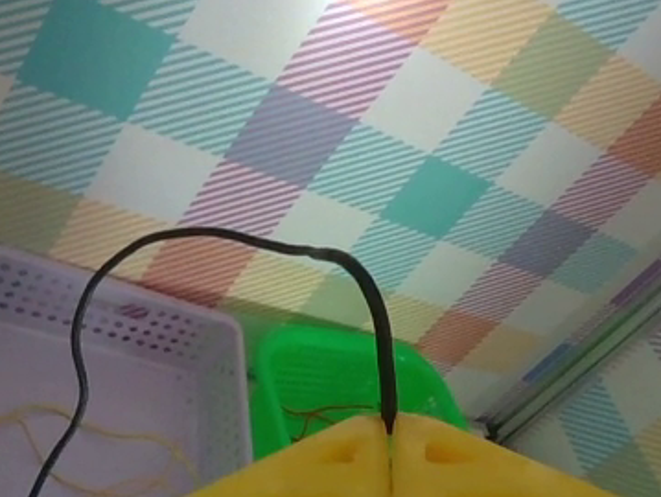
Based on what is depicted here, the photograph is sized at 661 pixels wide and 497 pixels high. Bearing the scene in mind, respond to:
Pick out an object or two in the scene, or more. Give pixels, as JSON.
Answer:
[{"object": "black cable", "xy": [232, 238]}]

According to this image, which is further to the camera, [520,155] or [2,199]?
[520,155]

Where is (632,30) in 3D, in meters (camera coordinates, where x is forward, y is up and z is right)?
(0.626, 0.199, 0.276)

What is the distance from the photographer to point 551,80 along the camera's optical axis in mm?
648

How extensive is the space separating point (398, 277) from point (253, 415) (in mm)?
213

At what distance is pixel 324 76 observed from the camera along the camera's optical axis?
59.8 cm

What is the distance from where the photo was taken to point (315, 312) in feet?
2.679

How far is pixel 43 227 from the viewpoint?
0.654 meters

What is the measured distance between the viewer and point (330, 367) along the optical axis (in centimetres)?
83.5

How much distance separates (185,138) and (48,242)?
16.3 centimetres

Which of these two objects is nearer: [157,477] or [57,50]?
[57,50]

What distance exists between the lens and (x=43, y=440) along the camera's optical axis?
0.648 meters

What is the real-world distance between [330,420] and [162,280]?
0.883 feet

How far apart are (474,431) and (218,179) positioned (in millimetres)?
593

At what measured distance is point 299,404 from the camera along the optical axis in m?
0.849

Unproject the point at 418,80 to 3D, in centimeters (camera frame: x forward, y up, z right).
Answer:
(61.9, 14.7, 7.7)

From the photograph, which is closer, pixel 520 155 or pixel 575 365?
pixel 520 155

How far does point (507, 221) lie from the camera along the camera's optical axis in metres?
0.777
